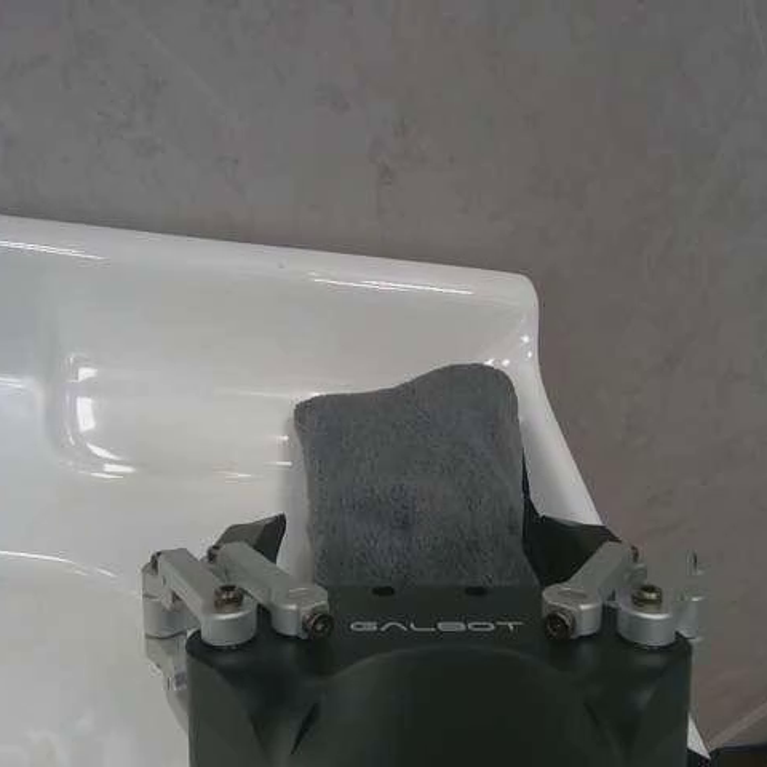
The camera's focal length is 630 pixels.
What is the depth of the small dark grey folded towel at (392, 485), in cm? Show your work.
Physical span ≈ 8.4 cm
Edges: (306, 495), (524, 472)
Span in pixels = √((524 - 306)² + (495 - 472)²) = 219 px
Distance = focal length × physical span / span in pixels = 630 × 8.4 / 219 = 24.2 cm
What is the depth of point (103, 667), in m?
0.23
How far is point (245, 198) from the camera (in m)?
0.28
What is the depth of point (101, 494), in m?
0.26
